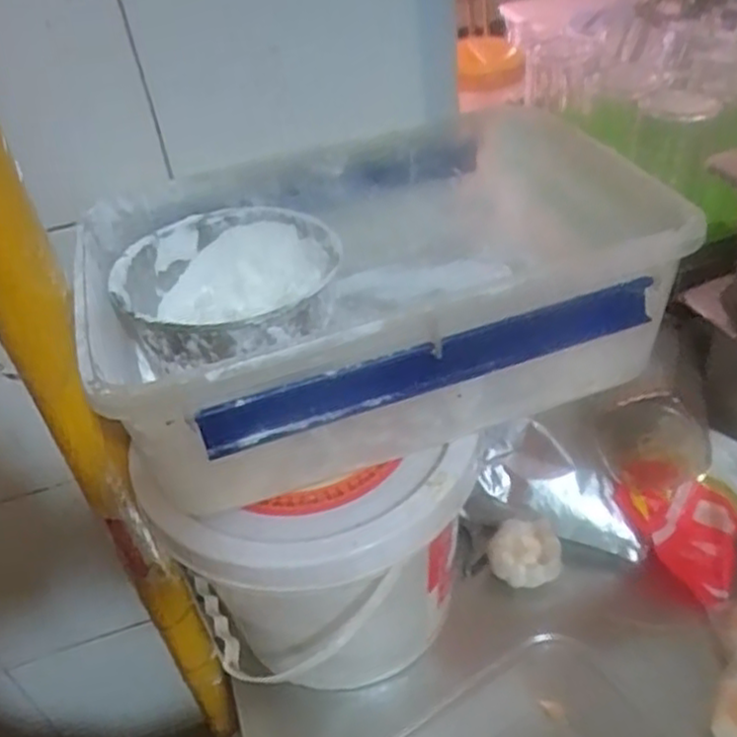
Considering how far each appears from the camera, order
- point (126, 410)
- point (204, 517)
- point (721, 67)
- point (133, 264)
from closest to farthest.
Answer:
point (126, 410)
point (204, 517)
point (133, 264)
point (721, 67)

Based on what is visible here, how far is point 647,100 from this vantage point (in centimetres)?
66.5

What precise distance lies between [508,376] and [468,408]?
3.8 cm

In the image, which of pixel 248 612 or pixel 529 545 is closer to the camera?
pixel 248 612

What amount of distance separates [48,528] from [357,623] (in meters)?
0.382

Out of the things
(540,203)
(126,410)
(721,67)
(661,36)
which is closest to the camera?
(126,410)

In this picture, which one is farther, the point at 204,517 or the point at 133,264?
the point at 133,264

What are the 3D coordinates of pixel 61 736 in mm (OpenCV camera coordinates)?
(-384, 460, 913)

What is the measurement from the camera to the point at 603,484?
0.612 meters

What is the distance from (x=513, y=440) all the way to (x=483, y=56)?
0.572m

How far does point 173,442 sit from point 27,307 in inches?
5.49

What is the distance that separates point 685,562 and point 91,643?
62.1 centimetres

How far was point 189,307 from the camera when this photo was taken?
1.779 feet

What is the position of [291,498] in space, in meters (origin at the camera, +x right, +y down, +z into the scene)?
(-0.048, 0.081, 0.454)

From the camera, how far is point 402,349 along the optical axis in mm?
385

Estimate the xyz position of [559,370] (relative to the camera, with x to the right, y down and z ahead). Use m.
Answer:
(0.114, 0.001, 0.435)

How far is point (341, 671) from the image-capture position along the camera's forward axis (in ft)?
1.791

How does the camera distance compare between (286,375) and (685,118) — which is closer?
(286,375)

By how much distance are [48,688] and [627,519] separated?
662 millimetres

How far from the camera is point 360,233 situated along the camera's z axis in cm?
58.5

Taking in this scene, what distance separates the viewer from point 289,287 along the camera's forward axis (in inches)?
21.03

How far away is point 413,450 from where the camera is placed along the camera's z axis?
0.462 m

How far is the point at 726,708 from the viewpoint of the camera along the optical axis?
507mm
